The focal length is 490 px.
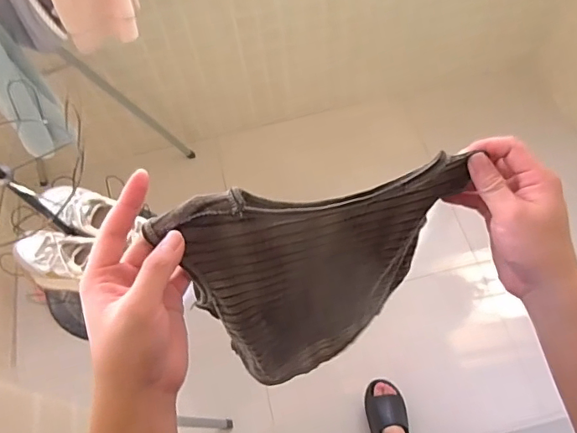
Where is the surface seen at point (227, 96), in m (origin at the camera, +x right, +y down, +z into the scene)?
(-0.223, -0.443, 1.817)

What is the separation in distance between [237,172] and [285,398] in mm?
909

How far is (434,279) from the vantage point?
1.420m

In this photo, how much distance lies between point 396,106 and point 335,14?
45.7 centimetres

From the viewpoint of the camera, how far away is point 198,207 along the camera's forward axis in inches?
14.55

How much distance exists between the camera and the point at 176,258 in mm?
359

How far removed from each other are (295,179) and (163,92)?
2.032 ft

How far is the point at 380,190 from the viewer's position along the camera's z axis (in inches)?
16.41

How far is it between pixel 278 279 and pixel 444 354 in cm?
110.4

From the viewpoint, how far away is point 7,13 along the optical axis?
0.990 m

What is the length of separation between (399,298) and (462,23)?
1.034 metres

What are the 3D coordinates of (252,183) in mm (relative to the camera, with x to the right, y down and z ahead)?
(-149, -135, 2011)

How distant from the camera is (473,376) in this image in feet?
4.556

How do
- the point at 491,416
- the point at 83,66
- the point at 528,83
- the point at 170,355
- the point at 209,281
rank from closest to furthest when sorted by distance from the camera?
1. the point at 170,355
2. the point at 209,281
3. the point at 491,416
4. the point at 83,66
5. the point at 528,83

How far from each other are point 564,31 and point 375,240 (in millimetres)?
1612

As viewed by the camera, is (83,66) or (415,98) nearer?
(83,66)

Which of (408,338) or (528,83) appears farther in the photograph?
(528,83)

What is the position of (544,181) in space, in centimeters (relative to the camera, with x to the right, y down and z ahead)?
(20.6, -2.8, 38.7)

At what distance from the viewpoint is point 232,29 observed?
162.0 centimetres

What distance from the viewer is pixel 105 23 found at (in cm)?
105.3

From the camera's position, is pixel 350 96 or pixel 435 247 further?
pixel 350 96

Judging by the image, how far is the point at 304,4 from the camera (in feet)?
5.234

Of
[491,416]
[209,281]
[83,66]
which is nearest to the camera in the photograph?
[209,281]
